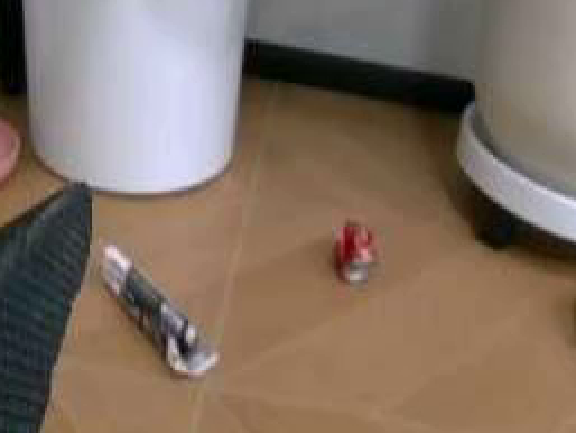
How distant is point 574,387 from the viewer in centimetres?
95.4

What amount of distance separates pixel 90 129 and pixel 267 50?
22.41 inches

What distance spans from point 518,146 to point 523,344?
0.255 metres

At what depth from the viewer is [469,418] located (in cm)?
88.6

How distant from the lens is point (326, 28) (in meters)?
1.585

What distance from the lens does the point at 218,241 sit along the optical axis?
1109 millimetres

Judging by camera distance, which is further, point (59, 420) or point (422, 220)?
point (422, 220)

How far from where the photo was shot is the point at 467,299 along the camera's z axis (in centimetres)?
107.3

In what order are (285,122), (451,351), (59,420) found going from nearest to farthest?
(59,420) → (451,351) → (285,122)

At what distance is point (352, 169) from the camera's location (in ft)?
4.382

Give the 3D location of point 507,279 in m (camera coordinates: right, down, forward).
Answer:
(0.344, 0.073, 1.128)

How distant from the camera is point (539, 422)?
0.896 meters

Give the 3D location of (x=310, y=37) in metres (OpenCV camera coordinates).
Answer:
(0.050, -0.295, 1.596)

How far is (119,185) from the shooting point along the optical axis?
1.153m

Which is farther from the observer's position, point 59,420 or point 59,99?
point 59,99

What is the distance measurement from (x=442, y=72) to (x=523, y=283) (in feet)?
1.832

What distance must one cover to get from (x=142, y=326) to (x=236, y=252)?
0.212 metres

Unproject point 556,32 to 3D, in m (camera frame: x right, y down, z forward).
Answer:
(0.391, -0.201, 1.039)

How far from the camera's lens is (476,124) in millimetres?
1260

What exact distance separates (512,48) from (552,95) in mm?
89

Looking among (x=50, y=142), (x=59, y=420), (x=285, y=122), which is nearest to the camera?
(x=59, y=420)

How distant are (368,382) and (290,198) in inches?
14.73
